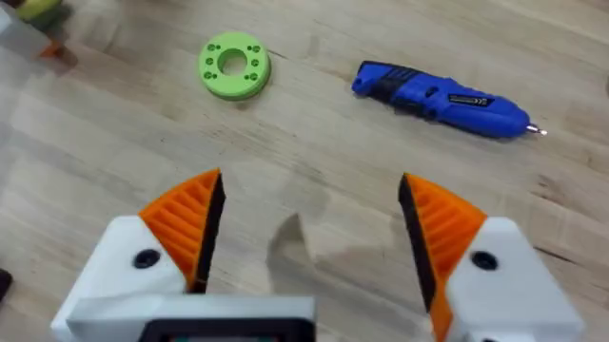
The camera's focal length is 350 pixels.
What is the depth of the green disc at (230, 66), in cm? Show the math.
Physical size ~ 8.8 cm
Edges: (199, 66), (269, 66)
Apparent size = 269 - 199 = 70 px
Distance = focal length * physical size / apparent size = 350 * 8.8 / 70 = 44.0 cm
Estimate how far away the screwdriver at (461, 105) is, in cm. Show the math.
Physical size ~ 22.3 cm
Edges: (356, 75), (538, 127)
Apparent size = sqrt((538 - 356)**2 + (127 - 75)**2) = 189 px
Distance = focal length * physical size / apparent size = 350 * 22.3 / 189 = 41.3 cm
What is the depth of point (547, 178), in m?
0.41
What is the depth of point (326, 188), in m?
0.42
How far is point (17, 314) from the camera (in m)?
0.40
